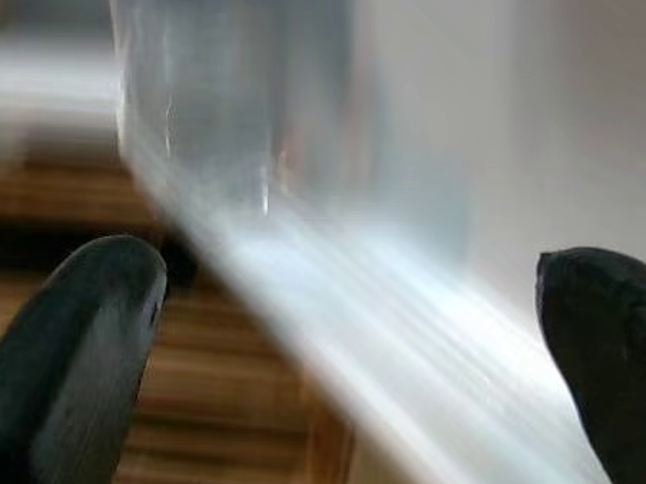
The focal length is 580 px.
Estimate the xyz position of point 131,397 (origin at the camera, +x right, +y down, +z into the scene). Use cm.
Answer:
(-2.9, 2.3, 8.6)

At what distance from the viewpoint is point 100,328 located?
7.3cm

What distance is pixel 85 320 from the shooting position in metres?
0.070

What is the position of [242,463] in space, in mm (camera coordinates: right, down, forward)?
(-119, 326, 870)

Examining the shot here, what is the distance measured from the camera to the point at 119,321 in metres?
0.079

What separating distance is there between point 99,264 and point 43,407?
0.082 ft

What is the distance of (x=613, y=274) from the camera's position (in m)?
0.081

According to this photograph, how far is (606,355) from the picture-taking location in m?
0.083

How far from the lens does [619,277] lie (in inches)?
3.16

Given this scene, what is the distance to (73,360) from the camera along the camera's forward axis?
0.216 feet

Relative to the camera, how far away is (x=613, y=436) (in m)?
0.083

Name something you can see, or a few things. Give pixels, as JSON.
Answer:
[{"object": "blurred bottle", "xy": [211, 35]}]
